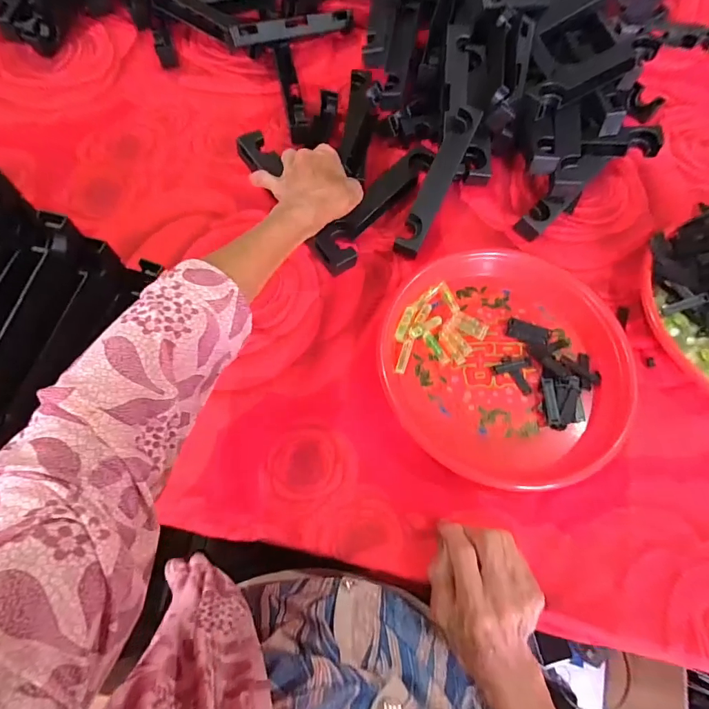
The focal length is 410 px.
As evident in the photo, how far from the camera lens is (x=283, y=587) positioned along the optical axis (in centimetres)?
38.3

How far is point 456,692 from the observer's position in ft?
1.064

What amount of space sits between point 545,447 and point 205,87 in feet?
2.144

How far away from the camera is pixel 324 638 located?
317mm

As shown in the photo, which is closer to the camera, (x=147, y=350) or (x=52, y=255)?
(x=147, y=350)

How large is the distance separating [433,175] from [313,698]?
0.494 meters

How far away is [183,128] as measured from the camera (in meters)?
0.562

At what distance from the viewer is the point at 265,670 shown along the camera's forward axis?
281mm

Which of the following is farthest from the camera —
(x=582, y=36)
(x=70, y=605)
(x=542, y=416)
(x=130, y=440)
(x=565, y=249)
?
(x=582, y=36)

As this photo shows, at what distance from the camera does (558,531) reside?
37.9 centimetres

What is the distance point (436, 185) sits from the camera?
1.578 feet

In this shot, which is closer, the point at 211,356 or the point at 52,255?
the point at 211,356

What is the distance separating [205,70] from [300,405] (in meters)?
0.535

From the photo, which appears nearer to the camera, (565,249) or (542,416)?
(542,416)

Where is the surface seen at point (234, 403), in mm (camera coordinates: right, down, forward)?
(-122, 49, 420)

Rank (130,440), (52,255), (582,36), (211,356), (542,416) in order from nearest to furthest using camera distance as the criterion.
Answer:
(130,440), (211,356), (52,255), (542,416), (582,36)

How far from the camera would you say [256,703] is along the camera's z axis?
9.82 inches

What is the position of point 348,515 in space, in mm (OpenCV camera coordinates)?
(-5, 147, 378)

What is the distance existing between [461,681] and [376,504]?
0.151 metres

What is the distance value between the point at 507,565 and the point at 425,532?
7.3cm

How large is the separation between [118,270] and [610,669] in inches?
36.42

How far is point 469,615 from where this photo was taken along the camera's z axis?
0.313 m

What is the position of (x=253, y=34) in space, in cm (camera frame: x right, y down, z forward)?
(-13.6, -43.1, 55.6)
